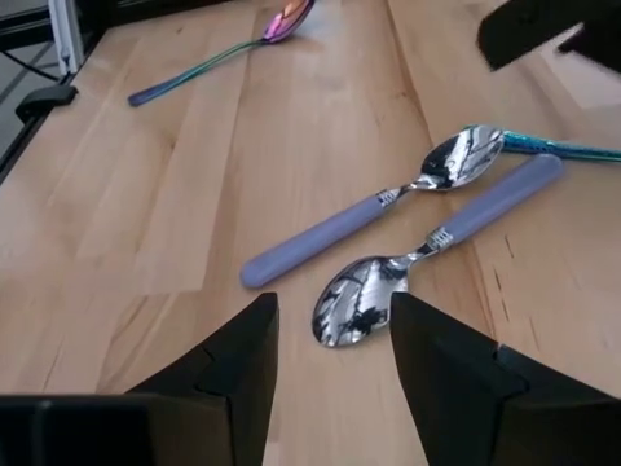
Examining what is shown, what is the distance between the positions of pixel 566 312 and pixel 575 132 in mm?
127

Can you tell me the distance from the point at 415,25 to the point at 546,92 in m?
0.146

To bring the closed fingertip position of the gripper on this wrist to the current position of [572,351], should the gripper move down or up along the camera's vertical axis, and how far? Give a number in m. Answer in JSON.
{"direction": "down", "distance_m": 0.030}

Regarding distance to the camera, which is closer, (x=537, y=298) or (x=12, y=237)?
(x=537, y=298)

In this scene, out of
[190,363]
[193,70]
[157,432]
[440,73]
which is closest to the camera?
[157,432]

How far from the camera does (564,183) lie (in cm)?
23.1

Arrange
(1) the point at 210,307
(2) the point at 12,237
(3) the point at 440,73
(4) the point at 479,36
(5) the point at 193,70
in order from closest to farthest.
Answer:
(4) the point at 479,36 → (1) the point at 210,307 → (2) the point at 12,237 → (3) the point at 440,73 → (5) the point at 193,70

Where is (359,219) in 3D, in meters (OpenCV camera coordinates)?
(0.026, -0.007, 0.230)

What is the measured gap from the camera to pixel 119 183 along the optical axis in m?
0.307

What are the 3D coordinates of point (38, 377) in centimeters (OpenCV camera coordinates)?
(-14.1, 7.4, 21.1)

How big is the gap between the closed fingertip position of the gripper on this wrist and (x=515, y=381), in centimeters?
5.1

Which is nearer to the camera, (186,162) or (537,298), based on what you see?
(537,298)

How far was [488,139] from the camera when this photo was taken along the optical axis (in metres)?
0.236

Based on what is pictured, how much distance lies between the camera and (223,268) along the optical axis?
0.235 meters

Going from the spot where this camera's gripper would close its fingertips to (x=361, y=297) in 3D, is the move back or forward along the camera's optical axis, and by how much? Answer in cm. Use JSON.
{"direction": "forward", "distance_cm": 9.1}

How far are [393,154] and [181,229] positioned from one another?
14.3cm

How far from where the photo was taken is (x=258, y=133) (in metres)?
0.313

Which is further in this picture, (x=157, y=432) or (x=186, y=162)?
(x=186, y=162)

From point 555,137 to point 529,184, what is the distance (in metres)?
0.050

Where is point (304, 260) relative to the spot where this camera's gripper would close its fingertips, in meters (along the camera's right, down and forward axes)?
(-0.011, -0.004, 0.117)

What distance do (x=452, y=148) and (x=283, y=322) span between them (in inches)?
5.31

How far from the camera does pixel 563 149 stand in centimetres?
24.4

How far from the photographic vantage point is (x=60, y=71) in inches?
18.10

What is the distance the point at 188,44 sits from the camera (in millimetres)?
445

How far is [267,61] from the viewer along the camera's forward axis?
38.5 centimetres

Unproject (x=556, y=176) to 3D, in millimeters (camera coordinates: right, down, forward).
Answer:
(135, -31, 232)

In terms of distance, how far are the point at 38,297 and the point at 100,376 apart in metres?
0.080
